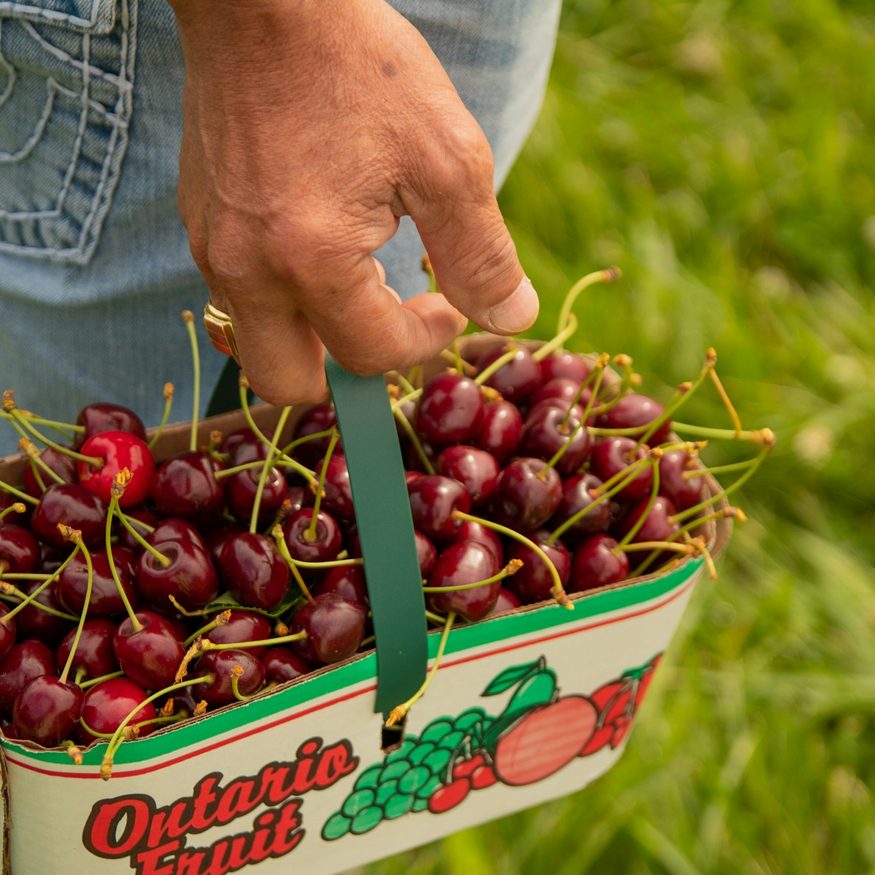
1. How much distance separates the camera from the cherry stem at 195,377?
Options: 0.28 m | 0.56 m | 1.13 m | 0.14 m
0.56 m
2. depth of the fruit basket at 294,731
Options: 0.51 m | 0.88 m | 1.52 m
0.51 m
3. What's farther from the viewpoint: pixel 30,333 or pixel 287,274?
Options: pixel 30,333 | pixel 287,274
pixel 30,333
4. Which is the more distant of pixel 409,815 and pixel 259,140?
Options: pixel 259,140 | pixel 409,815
pixel 409,815
